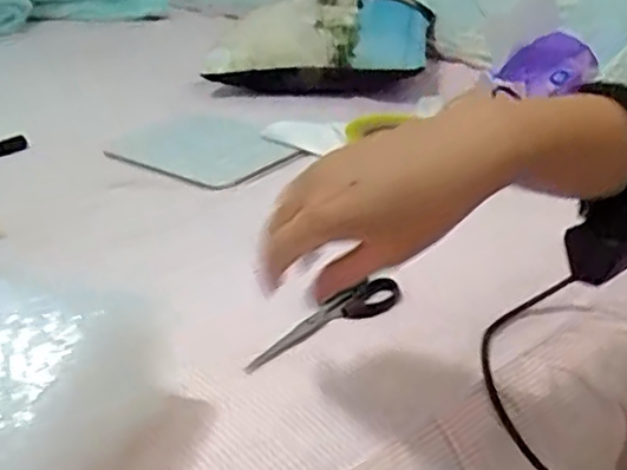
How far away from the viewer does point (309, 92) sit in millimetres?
964

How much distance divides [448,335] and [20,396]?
10.72 inches

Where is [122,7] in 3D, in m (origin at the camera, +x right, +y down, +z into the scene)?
(-0.404, -0.483, 1.563)

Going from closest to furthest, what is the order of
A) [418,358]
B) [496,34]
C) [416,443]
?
[416,443], [418,358], [496,34]

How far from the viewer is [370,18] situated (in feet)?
3.251

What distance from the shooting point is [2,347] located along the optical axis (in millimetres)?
334

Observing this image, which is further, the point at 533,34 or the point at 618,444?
the point at 533,34

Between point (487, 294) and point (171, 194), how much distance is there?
1.199ft

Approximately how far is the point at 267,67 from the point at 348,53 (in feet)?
0.367

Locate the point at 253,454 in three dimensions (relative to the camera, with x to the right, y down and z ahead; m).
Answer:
(-0.033, 0.120, 0.390)

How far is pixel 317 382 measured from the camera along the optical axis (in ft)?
1.446

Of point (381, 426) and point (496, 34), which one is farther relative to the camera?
point (496, 34)

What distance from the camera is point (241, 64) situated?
95.6 centimetres

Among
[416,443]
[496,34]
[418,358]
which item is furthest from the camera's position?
[496,34]

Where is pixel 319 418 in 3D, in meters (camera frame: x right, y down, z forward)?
(0.004, 0.108, 0.415)

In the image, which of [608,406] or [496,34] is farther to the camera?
[496,34]

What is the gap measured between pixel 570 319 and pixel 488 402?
0.375ft

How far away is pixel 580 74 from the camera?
0.836 meters

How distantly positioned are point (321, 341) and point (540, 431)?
15.6 centimetres

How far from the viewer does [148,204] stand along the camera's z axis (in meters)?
0.715

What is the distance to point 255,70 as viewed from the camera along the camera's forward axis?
957 mm

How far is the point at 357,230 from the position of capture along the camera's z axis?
1.100 feet
